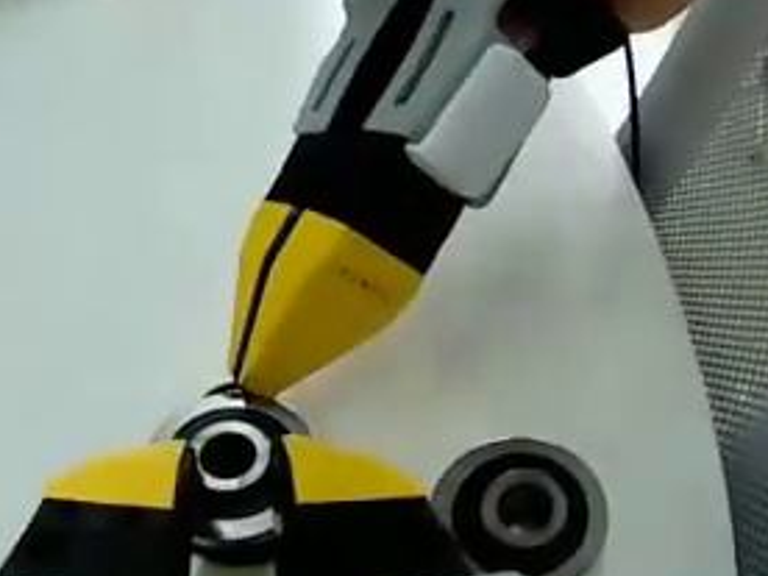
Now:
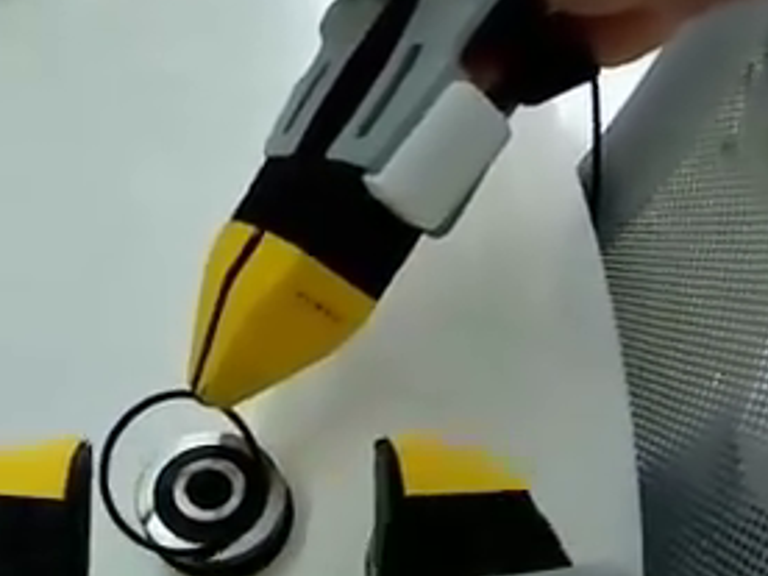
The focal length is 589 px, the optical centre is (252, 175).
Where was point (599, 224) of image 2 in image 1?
[644, 189]
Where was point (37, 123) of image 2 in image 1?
[55, 118]
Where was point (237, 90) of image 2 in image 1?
[263, 80]
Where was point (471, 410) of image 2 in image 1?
[532, 385]
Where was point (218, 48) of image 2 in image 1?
[241, 44]
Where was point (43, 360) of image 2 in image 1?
[56, 346]
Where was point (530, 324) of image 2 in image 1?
[586, 294]
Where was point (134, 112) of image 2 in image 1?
[156, 104]
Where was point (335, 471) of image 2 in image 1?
[398, 455]
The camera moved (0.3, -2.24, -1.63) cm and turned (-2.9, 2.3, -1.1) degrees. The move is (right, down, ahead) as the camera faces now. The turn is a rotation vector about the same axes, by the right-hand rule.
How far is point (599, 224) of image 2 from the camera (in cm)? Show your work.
Match in image 1: (644, 189)
Lens distortion: too large to triangulate
Depth ≈ 26.1 cm
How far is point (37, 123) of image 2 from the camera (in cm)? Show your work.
Match in image 1: (55, 118)
Lens distortion: too large to triangulate
Depth ≈ 36.2 cm
